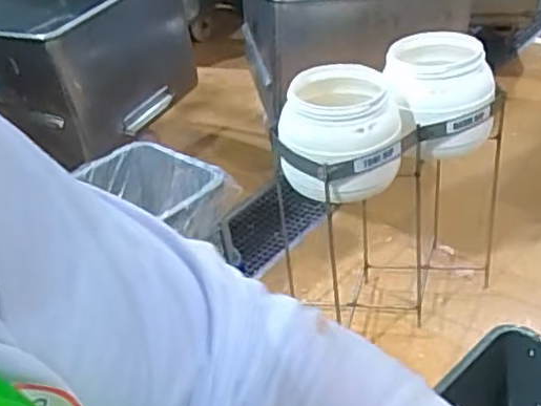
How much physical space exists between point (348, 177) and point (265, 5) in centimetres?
87.8

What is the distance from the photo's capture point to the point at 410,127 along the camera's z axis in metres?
1.519

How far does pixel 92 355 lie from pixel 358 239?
1940 millimetres

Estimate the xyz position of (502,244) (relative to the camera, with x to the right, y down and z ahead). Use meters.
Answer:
(0.691, 0.125, 2.052)

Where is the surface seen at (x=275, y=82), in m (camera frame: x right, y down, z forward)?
(0.016, -0.364, 2.076)

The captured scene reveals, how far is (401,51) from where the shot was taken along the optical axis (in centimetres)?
163.9

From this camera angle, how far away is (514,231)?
82.64 inches

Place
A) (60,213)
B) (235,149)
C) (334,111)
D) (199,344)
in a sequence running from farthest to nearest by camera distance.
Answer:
(235,149) → (334,111) → (199,344) → (60,213)

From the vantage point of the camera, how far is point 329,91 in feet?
5.221

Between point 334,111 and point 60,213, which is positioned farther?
point 334,111

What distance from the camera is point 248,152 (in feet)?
8.677

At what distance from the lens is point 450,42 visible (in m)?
1.615

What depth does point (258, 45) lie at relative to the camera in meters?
2.248

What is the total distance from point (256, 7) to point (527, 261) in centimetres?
113.3

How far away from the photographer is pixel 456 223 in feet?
6.647

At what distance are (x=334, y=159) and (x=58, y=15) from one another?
5.740 feet

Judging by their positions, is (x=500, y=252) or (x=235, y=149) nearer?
(x=500, y=252)

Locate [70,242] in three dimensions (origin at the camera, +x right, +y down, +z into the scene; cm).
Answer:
(-7.2, 1.4, 25.1)

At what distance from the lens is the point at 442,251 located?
6.592 ft

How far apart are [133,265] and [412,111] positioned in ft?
4.367

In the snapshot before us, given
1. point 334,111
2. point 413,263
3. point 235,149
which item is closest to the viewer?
point 334,111

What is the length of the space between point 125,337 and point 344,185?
3.974ft

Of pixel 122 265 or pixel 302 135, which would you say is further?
pixel 302 135
